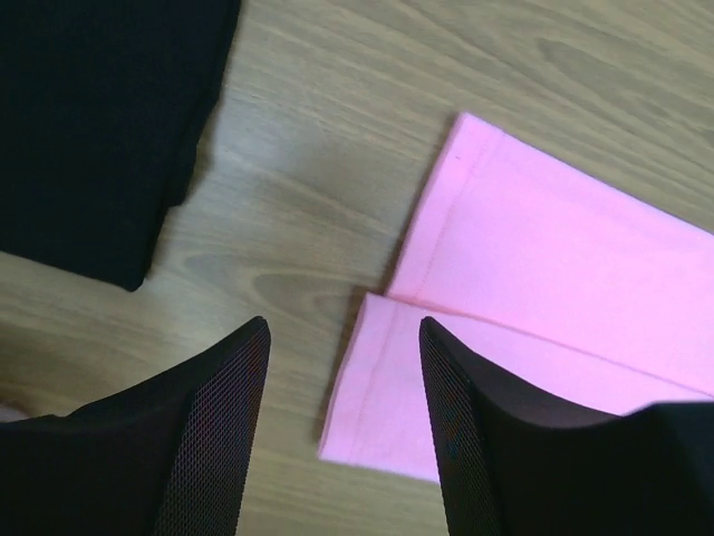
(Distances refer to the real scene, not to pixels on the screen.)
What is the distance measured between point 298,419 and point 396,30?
0.705 ft

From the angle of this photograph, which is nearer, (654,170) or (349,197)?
(349,197)

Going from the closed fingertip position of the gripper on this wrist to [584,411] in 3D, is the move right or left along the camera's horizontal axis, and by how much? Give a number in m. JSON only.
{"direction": "right", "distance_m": 0.043}

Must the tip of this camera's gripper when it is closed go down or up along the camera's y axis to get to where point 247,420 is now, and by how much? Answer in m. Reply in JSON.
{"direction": "down", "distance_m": 0.024}

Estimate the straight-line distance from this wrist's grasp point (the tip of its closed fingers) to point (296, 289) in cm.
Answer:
9.1

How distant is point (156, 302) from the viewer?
226 millimetres

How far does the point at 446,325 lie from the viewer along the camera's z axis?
9.91 inches

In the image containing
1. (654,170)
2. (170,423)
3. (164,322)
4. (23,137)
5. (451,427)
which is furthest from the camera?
(654,170)

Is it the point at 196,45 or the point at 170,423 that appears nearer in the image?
the point at 170,423

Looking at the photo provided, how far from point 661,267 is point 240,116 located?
26.1 centimetres

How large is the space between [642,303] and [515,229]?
0.100 meters

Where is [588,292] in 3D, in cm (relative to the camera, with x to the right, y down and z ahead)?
(13.8, 1.1, 26.3)

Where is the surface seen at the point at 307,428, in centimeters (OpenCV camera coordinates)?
(-3.1, 8.9, 25.2)

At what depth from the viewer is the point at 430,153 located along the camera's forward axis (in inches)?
9.15

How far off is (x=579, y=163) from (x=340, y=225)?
0.460 ft

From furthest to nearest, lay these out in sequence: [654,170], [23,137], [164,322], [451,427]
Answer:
[654,170], [164,322], [23,137], [451,427]

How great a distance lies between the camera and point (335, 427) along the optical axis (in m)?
0.254

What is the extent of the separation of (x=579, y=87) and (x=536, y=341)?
0.146 m

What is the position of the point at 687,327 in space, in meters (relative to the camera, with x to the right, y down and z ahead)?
(0.211, 0.034, 0.278)

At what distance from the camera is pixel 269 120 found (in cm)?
21.7

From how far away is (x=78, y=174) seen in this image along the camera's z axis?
19.2cm

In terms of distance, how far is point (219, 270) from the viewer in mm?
228

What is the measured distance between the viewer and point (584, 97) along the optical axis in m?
0.239

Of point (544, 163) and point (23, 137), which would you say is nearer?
point (23, 137)

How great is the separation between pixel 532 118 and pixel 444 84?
5.3 centimetres

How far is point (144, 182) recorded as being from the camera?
19.4 cm

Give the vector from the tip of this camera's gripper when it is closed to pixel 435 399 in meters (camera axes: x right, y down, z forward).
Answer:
(0.027, 0.018, -0.030)
